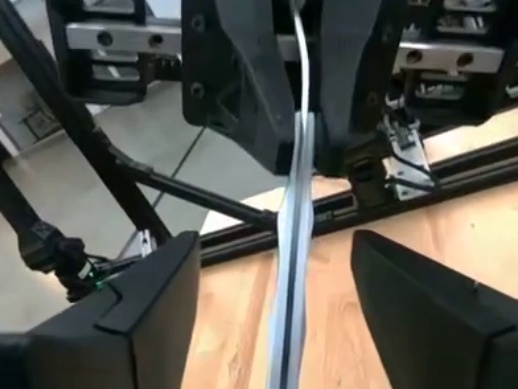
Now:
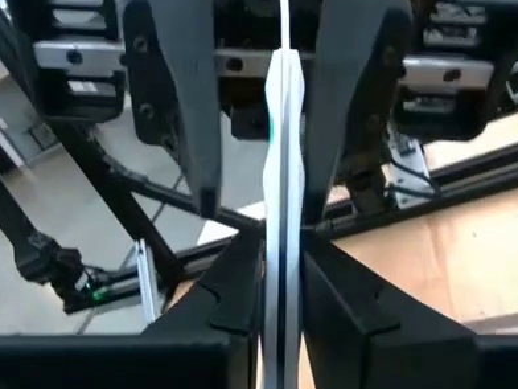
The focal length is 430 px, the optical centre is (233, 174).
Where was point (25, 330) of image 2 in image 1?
[23, 319]
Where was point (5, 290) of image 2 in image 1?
[4, 279]
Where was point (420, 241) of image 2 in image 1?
[420, 232]
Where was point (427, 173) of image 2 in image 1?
[427, 167]
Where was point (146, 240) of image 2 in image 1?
[150, 229]
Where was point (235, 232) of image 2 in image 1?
[239, 222]
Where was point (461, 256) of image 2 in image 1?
[460, 246]
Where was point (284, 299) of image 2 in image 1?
moved
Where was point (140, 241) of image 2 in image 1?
[145, 231]
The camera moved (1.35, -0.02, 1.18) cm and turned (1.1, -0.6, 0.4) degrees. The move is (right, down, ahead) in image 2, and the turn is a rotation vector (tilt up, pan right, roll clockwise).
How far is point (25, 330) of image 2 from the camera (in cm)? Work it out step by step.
Same point in image 1: (23, 319)
Lens distortion: small
Corrected for the turn = (23, 319) rotated by (-1.1, 0.6, -0.4) degrees = (28, 329)
Disparity in x = 28 − 25 = 3 px, too small to triangulate
Depth by eye ≈ 293.2 cm
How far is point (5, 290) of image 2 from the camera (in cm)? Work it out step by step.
Same point in image 1: (4, 279)
Lens distortion: small
Corrected for the turn = (4, 279) rotated by (-1.1, 0.6, -0.4) degrees = (9, 289)
Disparity in x = 9 − 5 = 4 px, too small to triangulate
Depth by eye ≈ 375.8 cm
